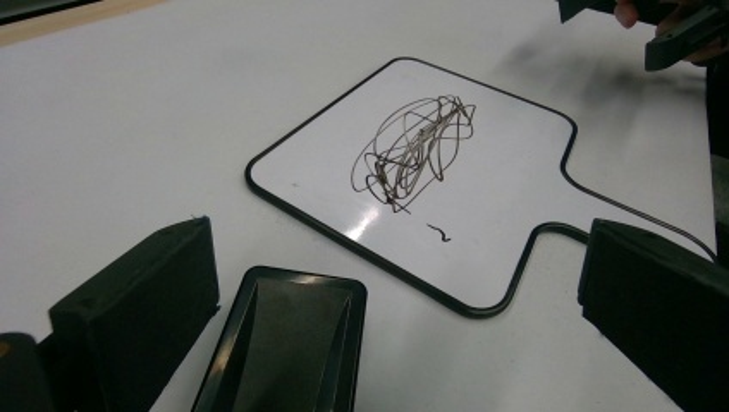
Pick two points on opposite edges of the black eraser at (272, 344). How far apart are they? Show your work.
Real size: about 4.8 cm
Edges: (220, 337), (360, 356)
Size in the image = sqrt((360 - 220)^2 + (356 - 337)^2) = 141 px
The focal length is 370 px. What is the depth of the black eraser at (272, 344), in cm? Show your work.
Distance = focal length * real size / size in the image = 370 * 4.8 / 141 = 12.6 cm
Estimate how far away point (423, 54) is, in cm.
35.4
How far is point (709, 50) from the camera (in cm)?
29.3
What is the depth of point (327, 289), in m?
0.141
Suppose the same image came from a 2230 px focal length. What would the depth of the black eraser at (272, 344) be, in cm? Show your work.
Distance = focal length * real size / size in the image = 2230 * 4.8 / 141 = 75.9 cm
